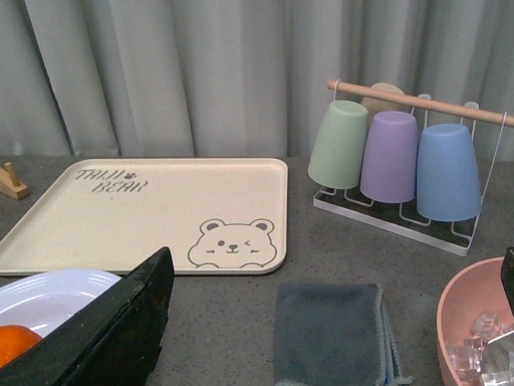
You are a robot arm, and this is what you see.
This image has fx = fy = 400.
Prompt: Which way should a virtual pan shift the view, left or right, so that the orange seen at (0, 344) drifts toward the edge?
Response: right

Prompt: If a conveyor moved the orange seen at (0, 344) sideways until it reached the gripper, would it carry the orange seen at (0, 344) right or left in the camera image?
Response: right

